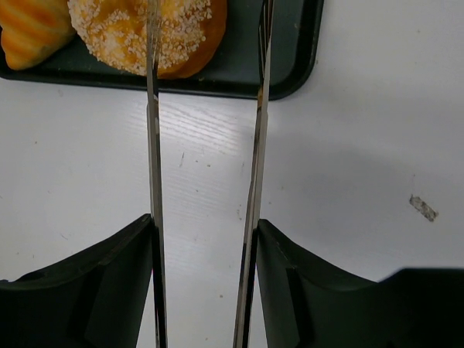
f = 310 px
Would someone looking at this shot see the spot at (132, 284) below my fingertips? Yes.
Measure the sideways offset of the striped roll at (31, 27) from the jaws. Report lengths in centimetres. Left 16.7 cm.
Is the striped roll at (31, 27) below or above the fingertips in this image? Above.
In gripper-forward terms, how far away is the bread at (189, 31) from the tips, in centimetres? 14.7 cm.
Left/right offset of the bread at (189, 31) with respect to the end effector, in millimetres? Left 15 mm.
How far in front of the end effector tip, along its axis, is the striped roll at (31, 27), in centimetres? 20.8 cm.
